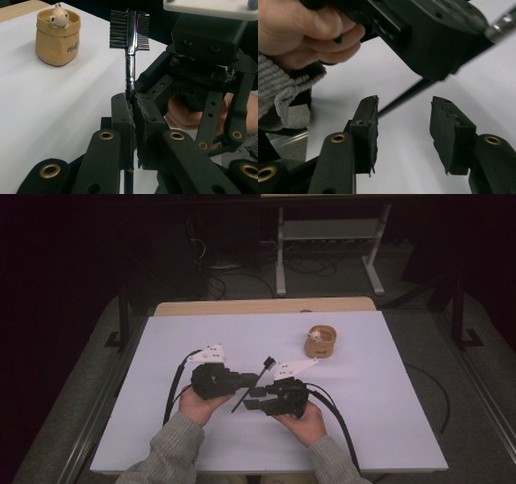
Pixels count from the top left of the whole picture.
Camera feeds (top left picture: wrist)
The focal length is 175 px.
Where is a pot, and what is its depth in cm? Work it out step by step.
Location: (57, 38)
Edge pixels: (36, 34), (79, 36)
Size in the image = √((79 − 36)² + (36 − 34)²) = 43 px
True size ≈ 7.3 cm
Distance = focal length × true size ÷ size in the image = 175 × 7.3 ÷ 43 = 29.7 cm
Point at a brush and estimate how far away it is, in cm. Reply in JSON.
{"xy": [128, 61], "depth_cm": 10.4}
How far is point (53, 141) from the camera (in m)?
0.221
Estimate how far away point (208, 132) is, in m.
0.124
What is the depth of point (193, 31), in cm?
13.4
